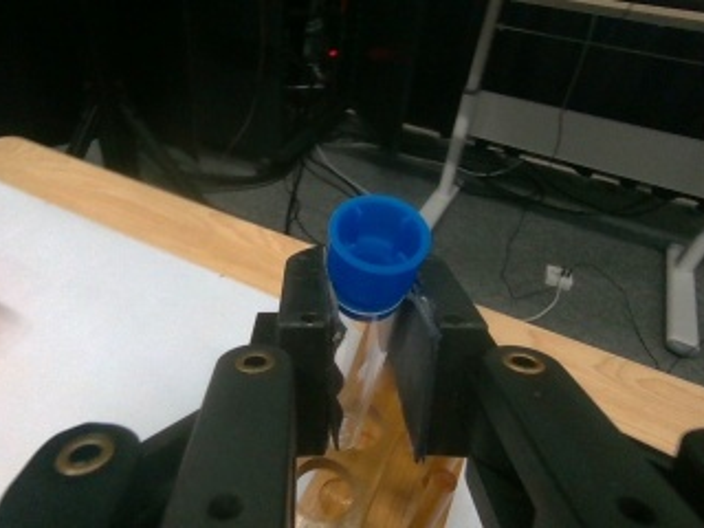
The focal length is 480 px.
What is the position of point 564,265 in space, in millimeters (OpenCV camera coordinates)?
(642, 3, 1509)

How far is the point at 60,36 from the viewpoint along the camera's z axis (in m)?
1.282

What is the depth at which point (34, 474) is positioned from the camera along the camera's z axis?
4.9cm

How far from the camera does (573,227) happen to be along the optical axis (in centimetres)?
167.9

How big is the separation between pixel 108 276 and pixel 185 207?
0.453 ft

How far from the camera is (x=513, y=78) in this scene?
164.9 centimetres

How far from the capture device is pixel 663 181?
57.47 inches

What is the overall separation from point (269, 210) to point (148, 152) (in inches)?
16.72

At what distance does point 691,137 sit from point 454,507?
1482 millimetres

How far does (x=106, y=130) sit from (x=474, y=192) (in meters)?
1.267

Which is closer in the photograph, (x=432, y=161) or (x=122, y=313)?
(x=122, y=313)

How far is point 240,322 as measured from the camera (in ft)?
1.113

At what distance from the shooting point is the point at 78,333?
0.313 metres

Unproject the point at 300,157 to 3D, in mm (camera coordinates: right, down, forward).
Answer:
(-203, -412, 1839)

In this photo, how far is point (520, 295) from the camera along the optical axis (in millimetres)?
1376

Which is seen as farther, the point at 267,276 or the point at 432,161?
the point at 432,161

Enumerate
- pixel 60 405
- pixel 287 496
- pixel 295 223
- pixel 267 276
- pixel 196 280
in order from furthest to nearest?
pixel 295 223 → pixel 267 276 → pixel 196 280 → pixel 60 405 → pixel 287 496
